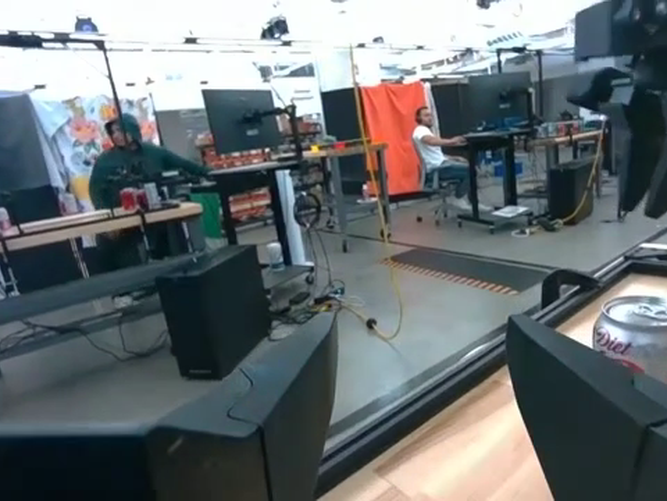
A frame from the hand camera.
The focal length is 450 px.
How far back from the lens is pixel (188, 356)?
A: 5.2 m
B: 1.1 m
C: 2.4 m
C: 2.4 m
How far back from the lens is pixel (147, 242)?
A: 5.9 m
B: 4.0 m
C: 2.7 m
C: 2.7 m
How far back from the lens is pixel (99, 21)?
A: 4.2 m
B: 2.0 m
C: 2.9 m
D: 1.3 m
A: 4.2 m
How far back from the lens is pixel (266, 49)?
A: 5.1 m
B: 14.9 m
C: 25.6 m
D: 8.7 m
A: 5.1 m
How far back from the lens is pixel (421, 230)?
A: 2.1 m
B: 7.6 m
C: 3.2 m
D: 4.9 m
D: 4.9 m
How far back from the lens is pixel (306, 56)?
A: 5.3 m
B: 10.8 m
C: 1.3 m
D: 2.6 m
A: 5.3 m
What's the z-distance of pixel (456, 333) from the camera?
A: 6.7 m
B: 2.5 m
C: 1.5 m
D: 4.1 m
B: 2.5 m
